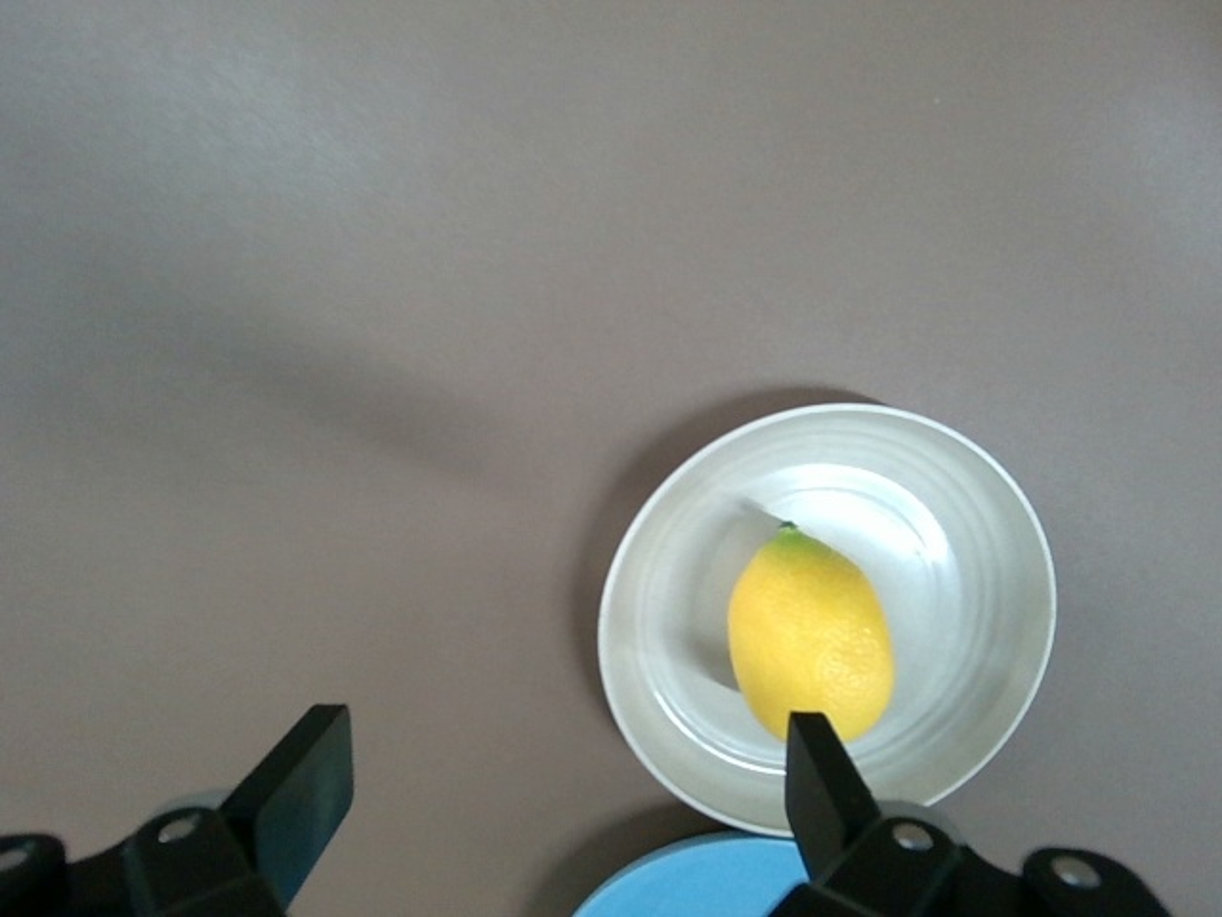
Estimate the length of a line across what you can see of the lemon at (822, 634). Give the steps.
Real size: about 6.1 cm
Endpoints: (728, 634), (888, 634)
Size in pixels = 888 - 728 = 160 px
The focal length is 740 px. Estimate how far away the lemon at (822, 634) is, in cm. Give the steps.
Depth = focal length * real size / size in pixels = 740 * 6.1 / 160 = 28.2 cm
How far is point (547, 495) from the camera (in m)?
0.322
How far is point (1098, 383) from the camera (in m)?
0.325
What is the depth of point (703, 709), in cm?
33.6
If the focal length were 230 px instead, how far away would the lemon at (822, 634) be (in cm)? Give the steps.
Depth = focal length * real size / size in pixels = 230 * 6.1 / 160 = 8.8 cm
